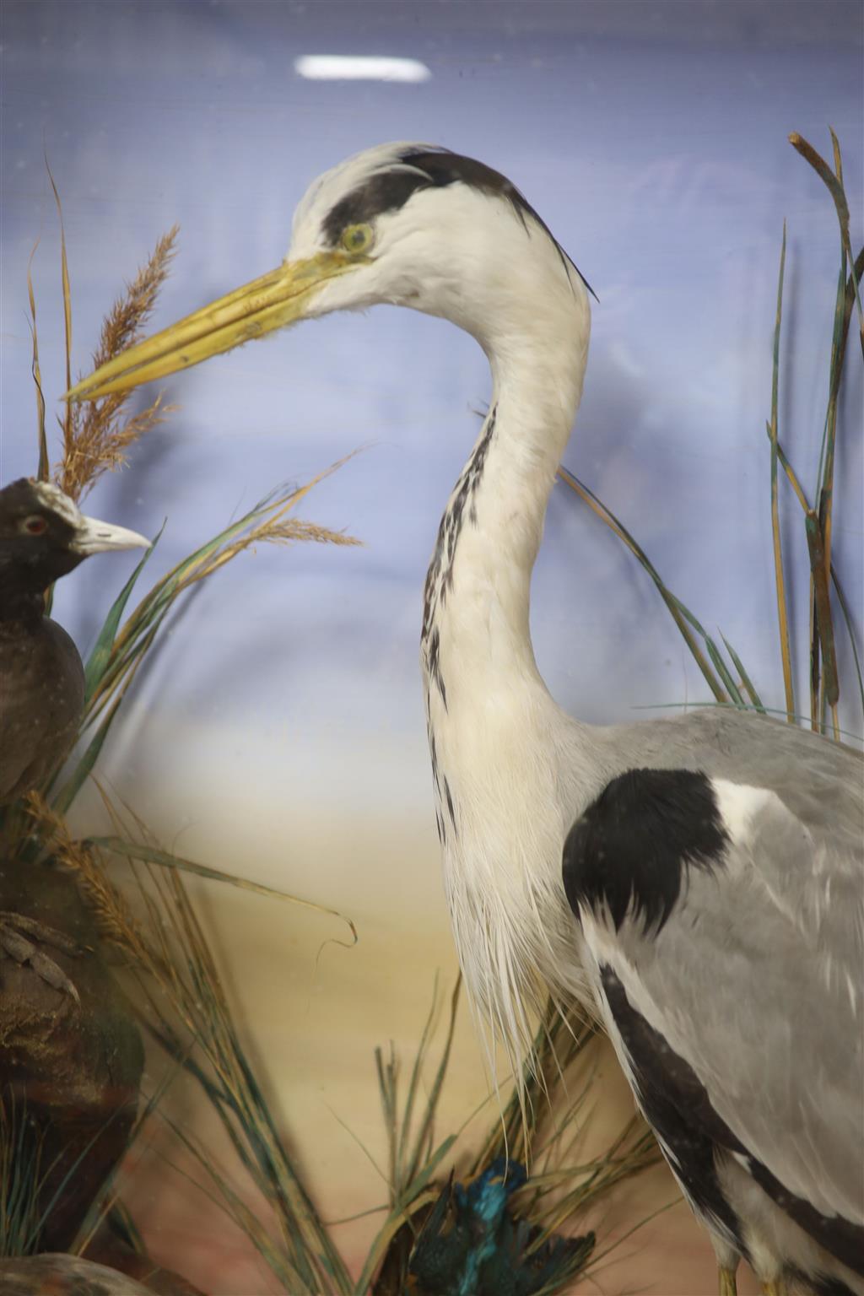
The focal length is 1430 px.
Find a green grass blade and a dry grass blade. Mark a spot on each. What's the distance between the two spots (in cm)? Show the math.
Green grass blade: at (774, 504), depth ≈ 58.4 cm
Dry grass blade: at (67, 311), depth ≈ 60.8 cm
Offset across the image ≈ 30.8 cm
Depth offset = 60.8 − 58.4 = 2.4 cm
Straight-line distance = √(offset across the image² + depth offset²) = √(30.8² + 2.4²) = 30.9 cm
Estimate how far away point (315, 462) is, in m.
0.61
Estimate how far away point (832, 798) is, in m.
0.46
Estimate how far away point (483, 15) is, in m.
0.60
